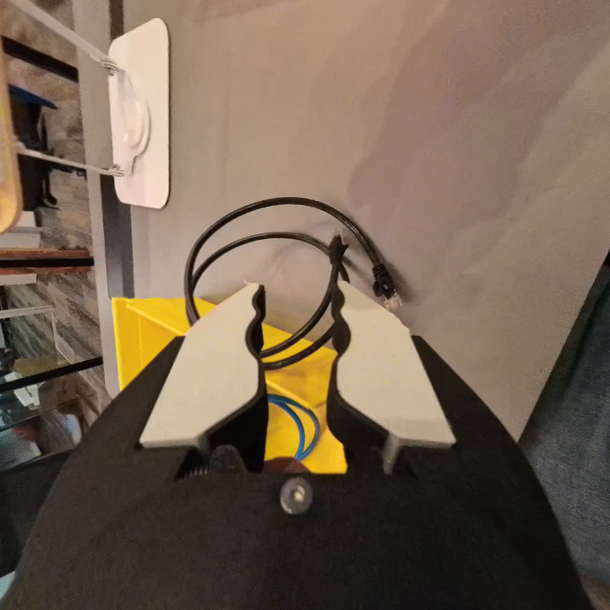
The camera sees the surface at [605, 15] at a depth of 14.6 centimeters.
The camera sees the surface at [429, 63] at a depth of 19.2 centimeters.
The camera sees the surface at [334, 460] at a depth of 29.1 centimeters.
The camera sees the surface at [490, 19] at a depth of 17.2 centimeters.
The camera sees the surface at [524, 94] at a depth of 16.8 centimeters.
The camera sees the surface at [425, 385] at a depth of 7.4 centimeters.
